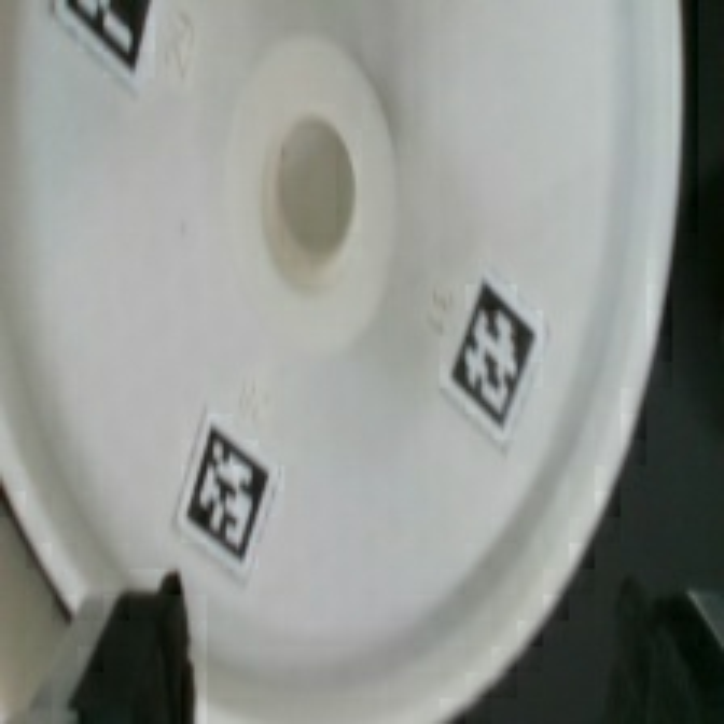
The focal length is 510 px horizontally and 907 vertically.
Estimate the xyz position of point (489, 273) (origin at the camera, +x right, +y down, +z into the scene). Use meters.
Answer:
(0.039, -0.015, 0.162)

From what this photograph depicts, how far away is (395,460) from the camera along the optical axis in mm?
171

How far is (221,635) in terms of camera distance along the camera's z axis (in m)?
0.177

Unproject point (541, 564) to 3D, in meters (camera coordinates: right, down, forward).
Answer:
(0.060, 0.040, 0.177)

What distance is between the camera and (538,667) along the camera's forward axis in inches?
7.44

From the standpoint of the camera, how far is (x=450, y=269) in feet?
0.531

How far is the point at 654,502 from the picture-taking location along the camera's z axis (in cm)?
18.1

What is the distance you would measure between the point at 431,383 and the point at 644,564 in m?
0.089

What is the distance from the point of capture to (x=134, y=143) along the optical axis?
15.1cm

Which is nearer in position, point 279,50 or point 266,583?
point 279,50

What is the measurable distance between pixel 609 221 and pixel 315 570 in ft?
0.377

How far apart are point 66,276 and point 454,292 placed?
0.393ft

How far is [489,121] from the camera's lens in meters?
0.155

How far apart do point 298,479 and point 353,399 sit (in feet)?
0.080

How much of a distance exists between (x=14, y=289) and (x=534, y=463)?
0.554 ft

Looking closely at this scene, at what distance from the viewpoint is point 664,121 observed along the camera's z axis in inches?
5.99

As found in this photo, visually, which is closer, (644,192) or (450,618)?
(644,192)

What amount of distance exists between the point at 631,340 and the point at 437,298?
64mm

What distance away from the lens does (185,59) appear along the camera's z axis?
148 millimetres

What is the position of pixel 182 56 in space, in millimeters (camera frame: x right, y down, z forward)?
(-53, -49, 148)
